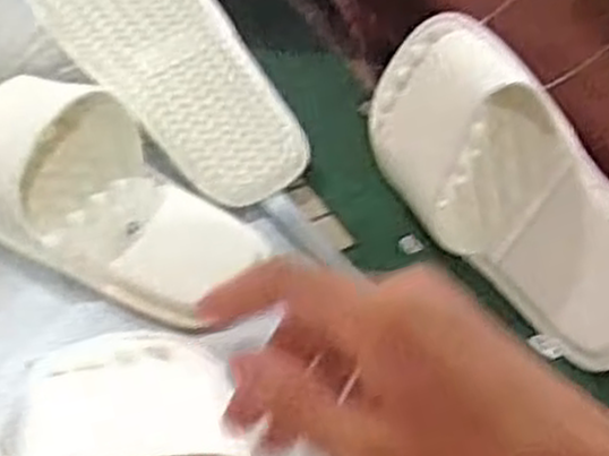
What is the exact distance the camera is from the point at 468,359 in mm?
278

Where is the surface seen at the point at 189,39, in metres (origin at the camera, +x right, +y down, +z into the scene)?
(-0.069, -0.114, 0.588)

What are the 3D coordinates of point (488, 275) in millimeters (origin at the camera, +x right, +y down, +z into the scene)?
(104, 27, 503)

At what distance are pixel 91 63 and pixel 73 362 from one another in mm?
197

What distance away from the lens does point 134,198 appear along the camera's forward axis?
0.533m

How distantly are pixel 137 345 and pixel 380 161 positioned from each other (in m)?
0.187

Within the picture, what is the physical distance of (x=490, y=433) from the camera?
27.4cm

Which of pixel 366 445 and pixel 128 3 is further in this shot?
pixel 128 3

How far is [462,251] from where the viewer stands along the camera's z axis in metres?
0.515

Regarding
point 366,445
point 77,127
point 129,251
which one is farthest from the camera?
point 77,127

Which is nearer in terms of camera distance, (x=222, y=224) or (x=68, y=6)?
(x=222, y=224)

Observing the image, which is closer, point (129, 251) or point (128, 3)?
point (129, 251)

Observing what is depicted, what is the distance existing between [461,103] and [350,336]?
0.731ft

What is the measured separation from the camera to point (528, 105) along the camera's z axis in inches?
18.59

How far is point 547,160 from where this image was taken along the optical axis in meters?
0.479

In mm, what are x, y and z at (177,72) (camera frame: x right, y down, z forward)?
(-75, -91, 572)

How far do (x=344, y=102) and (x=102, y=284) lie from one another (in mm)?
218

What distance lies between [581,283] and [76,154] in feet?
0.986

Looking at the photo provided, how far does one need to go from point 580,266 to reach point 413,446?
8.44 inches

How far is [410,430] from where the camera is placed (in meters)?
0.280

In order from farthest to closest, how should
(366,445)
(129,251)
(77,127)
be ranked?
(77,127) > (129,251) > (366,445)

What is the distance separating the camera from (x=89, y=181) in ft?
1.779

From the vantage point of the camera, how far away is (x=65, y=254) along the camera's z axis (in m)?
0.507
